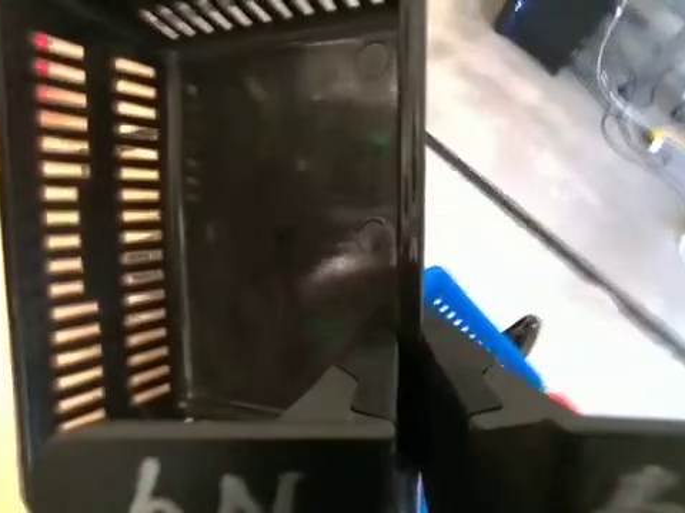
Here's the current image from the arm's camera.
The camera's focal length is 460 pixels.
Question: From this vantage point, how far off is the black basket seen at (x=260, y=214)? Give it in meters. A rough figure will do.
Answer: 0.15

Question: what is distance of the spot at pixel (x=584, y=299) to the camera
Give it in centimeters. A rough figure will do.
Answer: 169

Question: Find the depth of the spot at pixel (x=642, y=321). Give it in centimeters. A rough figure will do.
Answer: 172

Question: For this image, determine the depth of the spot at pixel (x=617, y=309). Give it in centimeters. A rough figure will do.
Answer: 171

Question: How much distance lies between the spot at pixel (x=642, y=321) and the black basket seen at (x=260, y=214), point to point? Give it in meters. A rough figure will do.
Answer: 1.96

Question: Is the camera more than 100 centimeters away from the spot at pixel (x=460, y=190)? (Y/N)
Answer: Y

